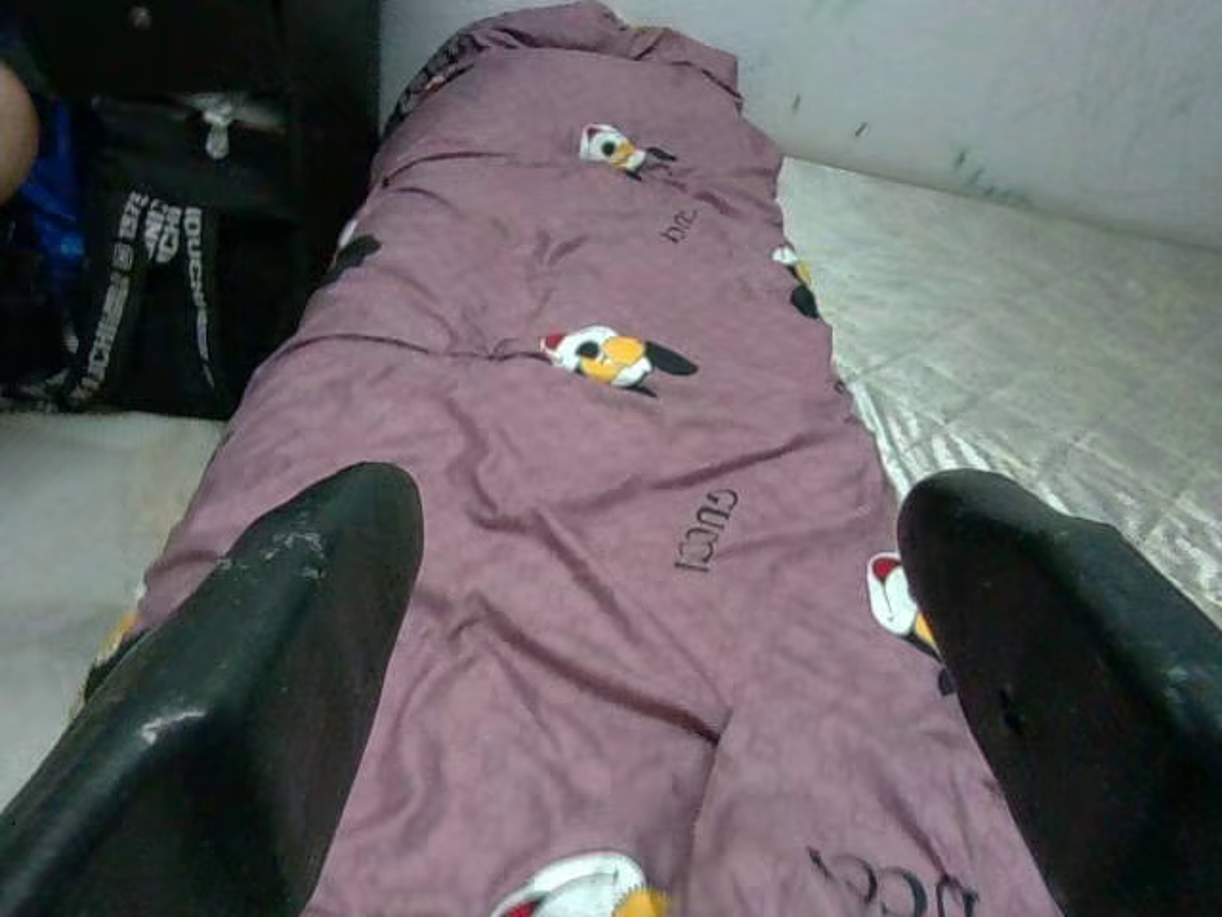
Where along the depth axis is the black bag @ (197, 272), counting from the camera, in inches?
38.1
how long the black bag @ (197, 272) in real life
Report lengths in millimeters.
385
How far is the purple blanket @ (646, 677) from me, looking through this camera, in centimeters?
43.2
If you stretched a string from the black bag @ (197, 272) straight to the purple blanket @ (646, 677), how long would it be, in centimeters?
83.9
